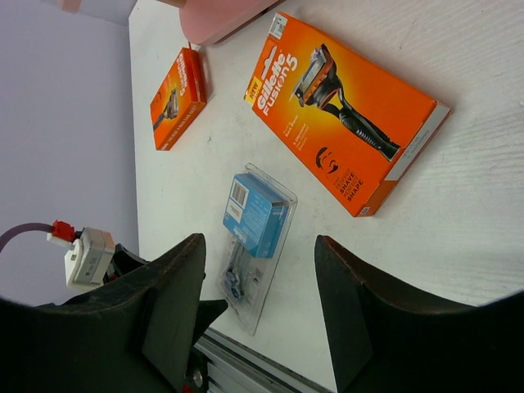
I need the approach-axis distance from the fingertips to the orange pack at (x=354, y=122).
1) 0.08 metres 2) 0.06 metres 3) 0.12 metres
3
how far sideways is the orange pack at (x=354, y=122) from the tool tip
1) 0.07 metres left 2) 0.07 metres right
2
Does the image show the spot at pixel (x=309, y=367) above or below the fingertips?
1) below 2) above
1
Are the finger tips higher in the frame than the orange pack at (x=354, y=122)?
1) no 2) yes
1
